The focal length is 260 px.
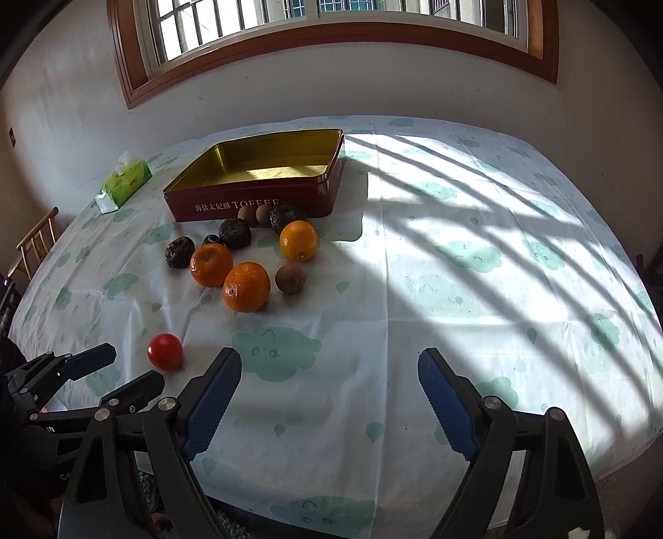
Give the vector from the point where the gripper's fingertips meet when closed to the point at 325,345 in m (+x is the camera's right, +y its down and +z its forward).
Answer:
(-0.004, 0.010, 0.051)

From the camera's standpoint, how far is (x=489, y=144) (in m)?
0.43

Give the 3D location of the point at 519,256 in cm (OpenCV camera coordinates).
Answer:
(20.4, -2.7, 21.8)

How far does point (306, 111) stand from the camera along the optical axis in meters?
0.65

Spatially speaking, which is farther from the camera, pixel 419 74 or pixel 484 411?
pixel 419 74

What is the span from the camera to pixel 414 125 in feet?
1.61

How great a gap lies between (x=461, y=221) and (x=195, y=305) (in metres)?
0.29

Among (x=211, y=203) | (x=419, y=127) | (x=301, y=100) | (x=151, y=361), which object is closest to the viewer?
(x=151, y=361)

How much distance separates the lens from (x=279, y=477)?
4.81 inches

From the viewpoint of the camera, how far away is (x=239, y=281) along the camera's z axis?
0.18 meters

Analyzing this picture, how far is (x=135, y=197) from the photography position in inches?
16.25

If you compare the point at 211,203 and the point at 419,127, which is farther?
the point at 419,127

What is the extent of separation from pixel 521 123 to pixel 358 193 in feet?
2.38

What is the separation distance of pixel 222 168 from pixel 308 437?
45.3cm

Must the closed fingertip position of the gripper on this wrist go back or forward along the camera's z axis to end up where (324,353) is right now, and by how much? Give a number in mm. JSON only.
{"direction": "forward", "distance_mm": 48}

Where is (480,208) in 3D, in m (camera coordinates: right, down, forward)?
(0.191, -0.092, 0.273)

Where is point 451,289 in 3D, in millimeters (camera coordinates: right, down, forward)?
(104, 7, 201)

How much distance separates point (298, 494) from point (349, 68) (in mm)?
845

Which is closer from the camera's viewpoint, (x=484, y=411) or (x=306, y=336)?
(x=484, y=411)

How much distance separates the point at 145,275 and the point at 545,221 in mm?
530

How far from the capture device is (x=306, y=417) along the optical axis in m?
0.15

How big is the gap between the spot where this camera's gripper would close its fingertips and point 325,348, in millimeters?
51

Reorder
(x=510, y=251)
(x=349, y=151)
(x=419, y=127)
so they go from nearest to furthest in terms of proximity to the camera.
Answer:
1. (x=510, y=251)
2. (x=349, y=151)
3. (x=419, y=127)

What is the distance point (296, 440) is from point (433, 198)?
29.6cm

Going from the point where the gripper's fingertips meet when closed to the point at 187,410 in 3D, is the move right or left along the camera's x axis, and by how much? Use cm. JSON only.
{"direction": "left", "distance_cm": 4.7}

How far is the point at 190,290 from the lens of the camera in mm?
226

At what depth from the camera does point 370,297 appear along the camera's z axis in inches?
8.02
